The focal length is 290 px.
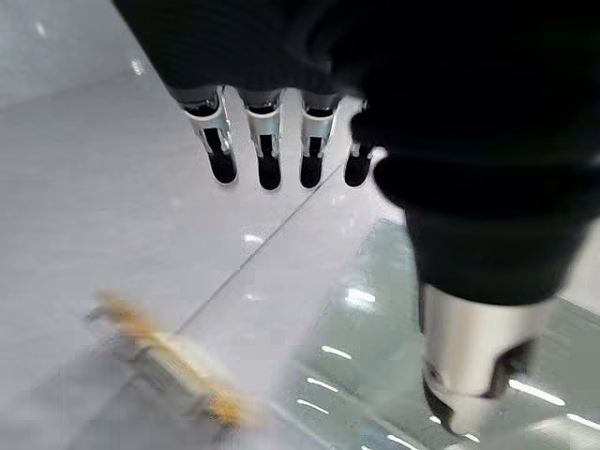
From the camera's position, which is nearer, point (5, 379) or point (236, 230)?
point (5, 379)

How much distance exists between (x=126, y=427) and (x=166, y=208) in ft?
1.732

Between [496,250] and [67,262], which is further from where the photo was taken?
[67,262]

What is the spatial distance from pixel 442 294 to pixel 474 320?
0.014 metres

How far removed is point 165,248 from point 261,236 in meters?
0.234

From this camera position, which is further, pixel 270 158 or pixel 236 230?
pixel 236 230

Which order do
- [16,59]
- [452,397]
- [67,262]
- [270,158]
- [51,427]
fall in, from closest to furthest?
[452,397], [270,158], [51,427], [67,262], [16,59]

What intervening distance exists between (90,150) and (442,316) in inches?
46.39

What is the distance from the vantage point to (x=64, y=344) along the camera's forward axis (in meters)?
0.542

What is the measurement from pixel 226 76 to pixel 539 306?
105 millimetres

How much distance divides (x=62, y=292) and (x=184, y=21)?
2.462ft

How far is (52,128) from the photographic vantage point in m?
1.018

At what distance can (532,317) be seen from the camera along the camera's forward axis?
82 millimetres

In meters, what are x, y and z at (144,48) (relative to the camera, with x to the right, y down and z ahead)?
(-0.036, -0.044, 0.066)

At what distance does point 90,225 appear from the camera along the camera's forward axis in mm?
744

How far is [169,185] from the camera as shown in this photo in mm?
875

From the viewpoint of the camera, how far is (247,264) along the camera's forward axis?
2.322ft

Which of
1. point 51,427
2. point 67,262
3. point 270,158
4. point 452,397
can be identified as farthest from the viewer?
point 67,262

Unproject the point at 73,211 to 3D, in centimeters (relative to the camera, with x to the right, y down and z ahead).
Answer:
(-60.5, -8.2, 77.1)

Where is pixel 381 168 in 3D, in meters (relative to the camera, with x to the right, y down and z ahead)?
(0.019, -0.019, 0.073)

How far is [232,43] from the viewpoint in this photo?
0.062m

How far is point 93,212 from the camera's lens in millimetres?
775

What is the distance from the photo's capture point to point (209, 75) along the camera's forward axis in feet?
0.241
